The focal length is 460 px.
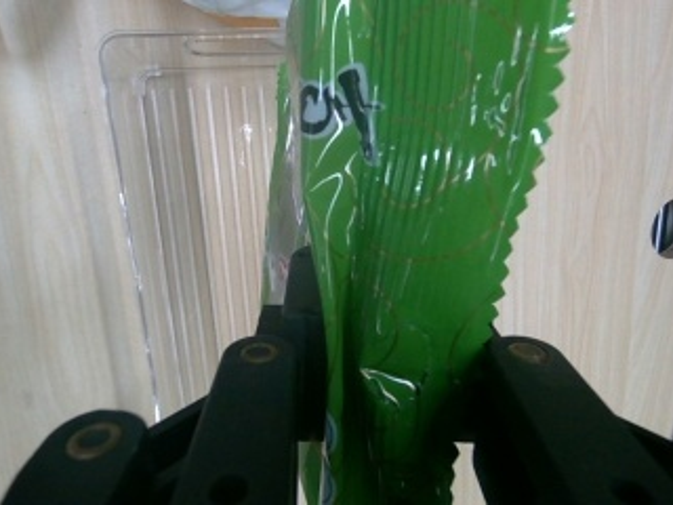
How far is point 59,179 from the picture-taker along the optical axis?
0.851ft

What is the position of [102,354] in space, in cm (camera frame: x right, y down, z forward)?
(-14.9, 6.5, 28.5)

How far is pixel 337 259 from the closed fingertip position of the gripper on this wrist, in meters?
0.043

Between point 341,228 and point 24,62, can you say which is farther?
point 24,62

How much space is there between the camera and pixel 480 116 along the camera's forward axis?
6.3 cm

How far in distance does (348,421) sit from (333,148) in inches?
1.80

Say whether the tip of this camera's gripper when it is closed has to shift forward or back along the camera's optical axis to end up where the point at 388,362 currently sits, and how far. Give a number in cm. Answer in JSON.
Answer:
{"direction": "back", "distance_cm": 4.0}

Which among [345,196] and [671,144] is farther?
[671,144]

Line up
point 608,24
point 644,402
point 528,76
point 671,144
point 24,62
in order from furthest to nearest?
point 644,402 > point 671,144 > point 608,24 > point 24,62 > point 528,76

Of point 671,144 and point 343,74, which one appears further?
point 671,144

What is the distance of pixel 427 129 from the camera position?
0.208 ft

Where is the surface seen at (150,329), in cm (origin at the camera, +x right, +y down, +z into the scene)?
(-11.9, 4.9, 28.9)

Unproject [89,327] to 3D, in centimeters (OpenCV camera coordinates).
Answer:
(-15.4, 4.7, 28.0)

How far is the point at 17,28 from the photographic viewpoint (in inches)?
9.46

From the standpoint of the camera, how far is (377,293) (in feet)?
0.230

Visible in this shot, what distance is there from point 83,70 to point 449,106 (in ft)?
0.850

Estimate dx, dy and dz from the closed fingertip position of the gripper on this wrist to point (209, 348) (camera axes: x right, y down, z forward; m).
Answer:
(-0.090, 0.057, 0.188)

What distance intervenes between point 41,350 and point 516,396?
0.299 m

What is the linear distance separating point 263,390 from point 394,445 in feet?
0.085

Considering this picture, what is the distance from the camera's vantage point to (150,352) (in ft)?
0.958

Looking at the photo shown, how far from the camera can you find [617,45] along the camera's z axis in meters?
0.323

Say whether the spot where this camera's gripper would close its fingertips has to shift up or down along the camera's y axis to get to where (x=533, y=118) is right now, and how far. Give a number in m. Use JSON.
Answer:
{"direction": "up", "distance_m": 0.025}

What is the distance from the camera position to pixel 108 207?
0.881 feet

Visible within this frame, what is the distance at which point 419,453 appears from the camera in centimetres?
7.6

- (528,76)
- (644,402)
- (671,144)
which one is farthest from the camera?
(644,402)

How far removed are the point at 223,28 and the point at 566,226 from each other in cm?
27.4
